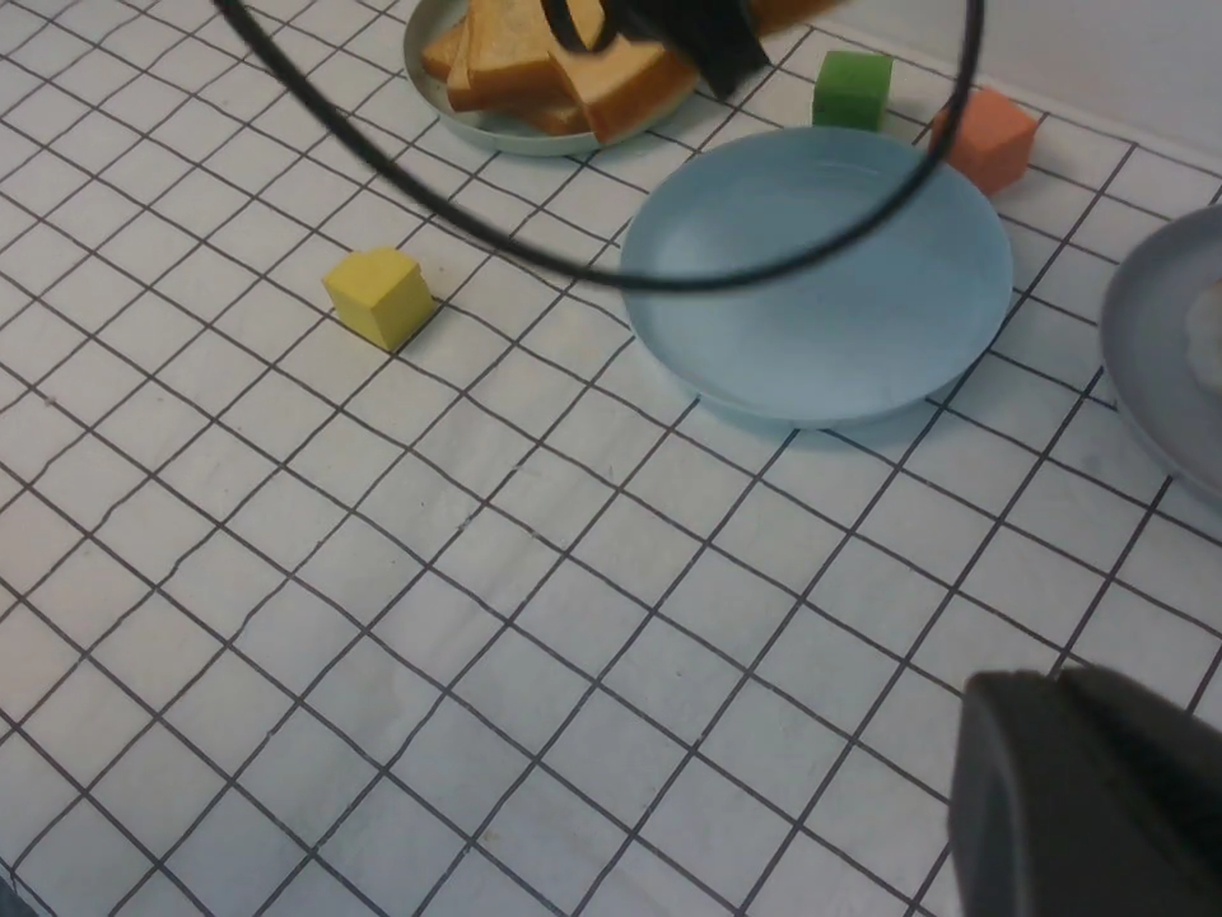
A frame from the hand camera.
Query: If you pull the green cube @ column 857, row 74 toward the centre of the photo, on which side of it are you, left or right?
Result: Left
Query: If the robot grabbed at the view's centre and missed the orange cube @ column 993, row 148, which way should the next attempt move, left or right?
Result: Right
